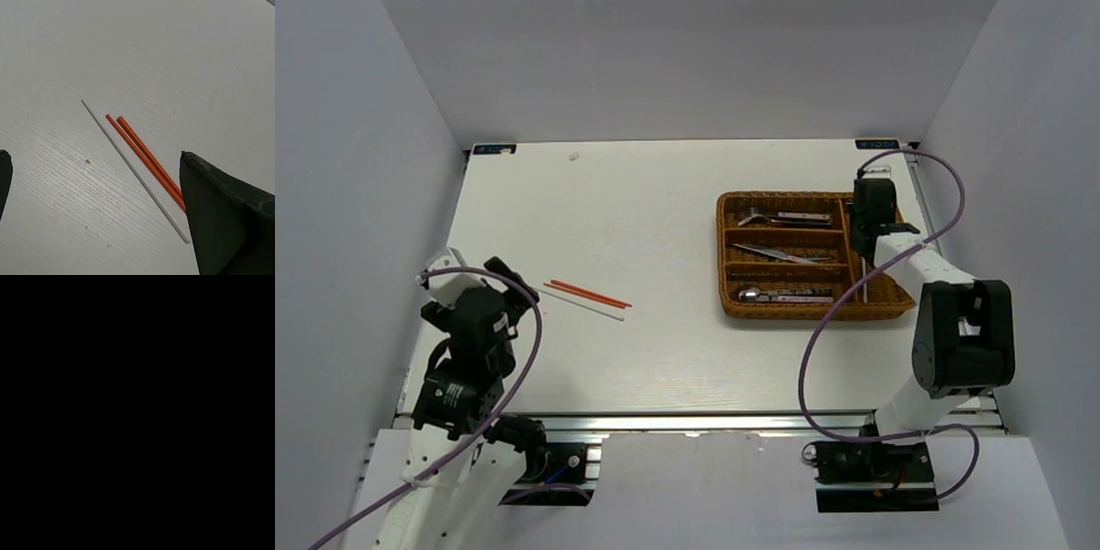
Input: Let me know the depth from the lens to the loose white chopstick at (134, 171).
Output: 40.1 cm, roughly.
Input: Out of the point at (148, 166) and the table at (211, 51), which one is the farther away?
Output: The table at (211, 51) is further away.
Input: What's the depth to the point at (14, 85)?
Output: Somewhere near 37.6 cm.
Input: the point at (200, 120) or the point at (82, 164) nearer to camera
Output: The point at (82, 164) sits closer.
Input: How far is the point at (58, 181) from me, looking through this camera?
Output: Depth: 36.3 cm.
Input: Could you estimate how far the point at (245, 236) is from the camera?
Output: Close to 8.2 cm.
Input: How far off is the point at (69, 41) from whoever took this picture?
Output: I'd estimate 42.6 cm.
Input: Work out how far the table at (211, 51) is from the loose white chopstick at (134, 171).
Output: Around 25.7 cm, point to point.
